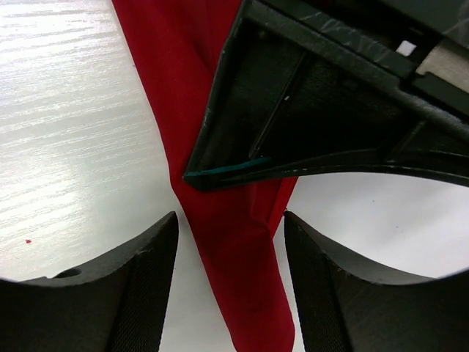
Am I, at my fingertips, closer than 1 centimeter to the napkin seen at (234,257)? no
